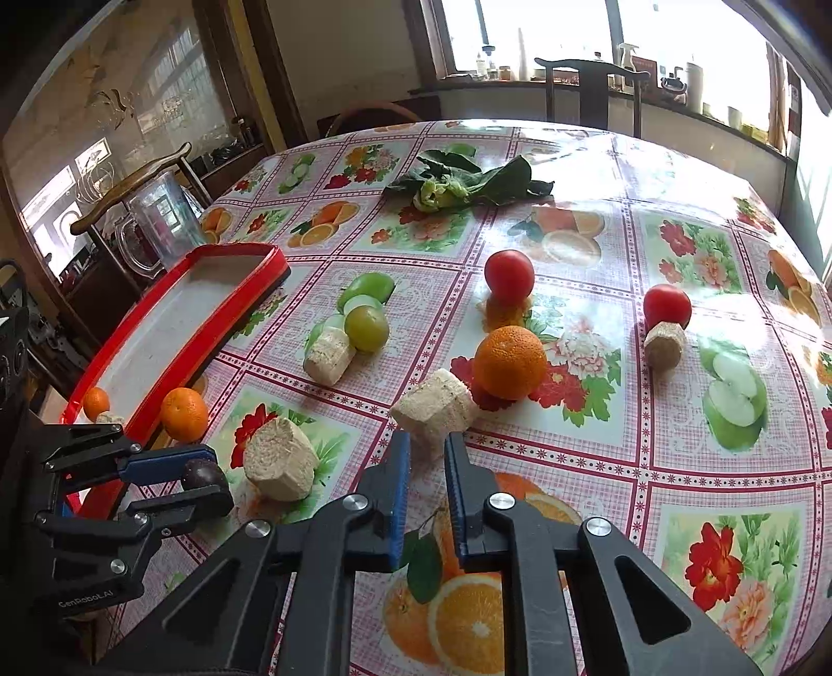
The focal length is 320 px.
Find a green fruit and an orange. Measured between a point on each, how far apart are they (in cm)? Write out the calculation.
Green fruit: at (365, 325), depth ≈ 17.5 cm
Orange: at (509, 362), depth ≈ 13.6 cm
Difference in the image plane ≈ 7.3 cm
Depth difference = 17.5 - 13.6 = 3.9 cm
Straight-line distance = sqrt(difference in the image plane^2 + depth difference^2) = sqrt(7.3^2 + 3.9^2) = 8.3 cm
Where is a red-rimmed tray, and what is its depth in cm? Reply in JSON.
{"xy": [177, 327], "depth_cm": 26.0}
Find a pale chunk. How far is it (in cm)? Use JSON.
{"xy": [278, 460], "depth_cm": 12.1}
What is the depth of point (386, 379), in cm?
17.5
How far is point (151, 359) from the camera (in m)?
0.239
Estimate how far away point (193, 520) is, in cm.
10.1
